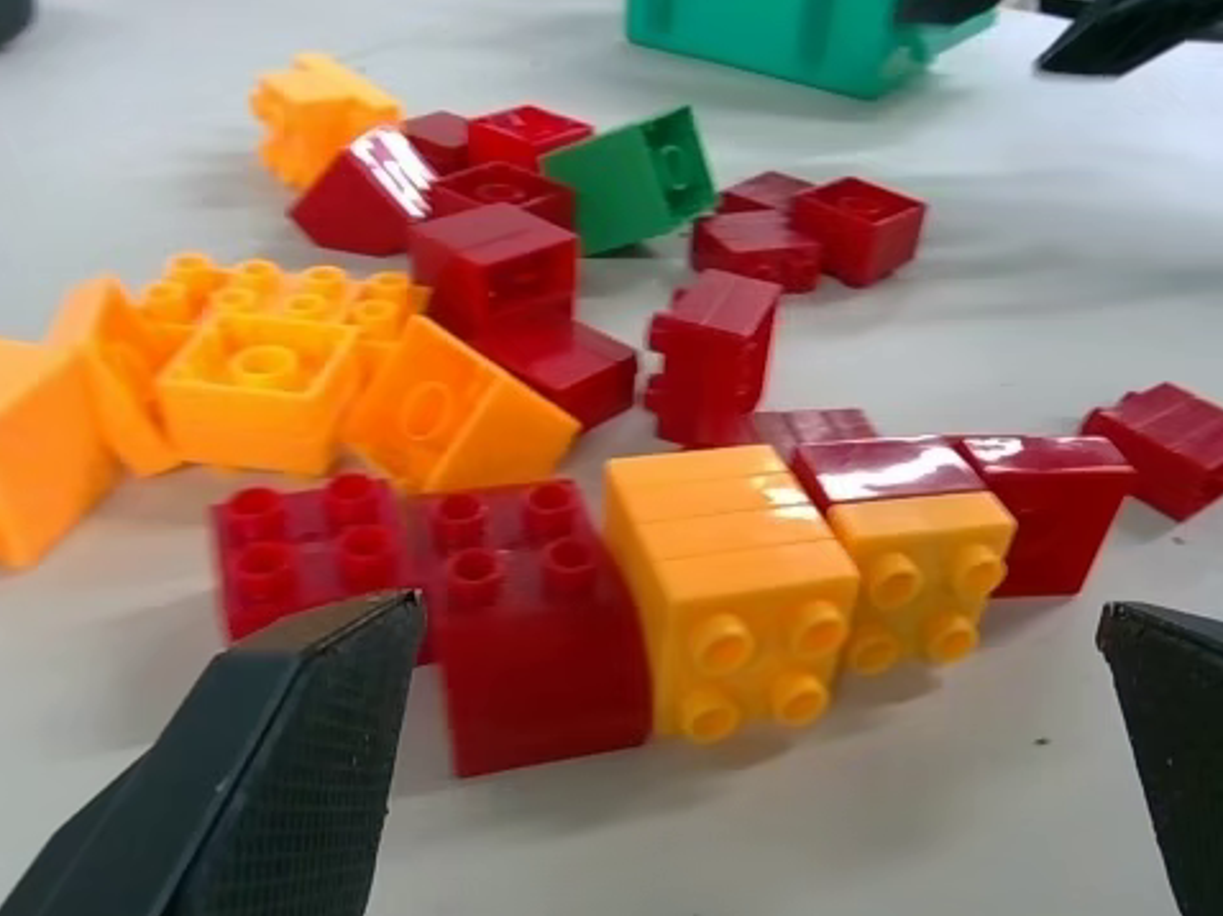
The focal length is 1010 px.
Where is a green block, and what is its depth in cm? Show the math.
Pixel: (638, 180)
Edge pixels: (576, 201), (703, 161)
Apparent size = √((703 − 576)² + (201 − 161)²) = 133 px
True size ≈ 4.0 cm
Distance = focal length × true size / apparent size = 1010 × 4.0 / 133 = 30.4 cm
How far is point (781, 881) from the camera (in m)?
0.148
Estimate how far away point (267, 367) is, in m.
0.201
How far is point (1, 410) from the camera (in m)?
0.165
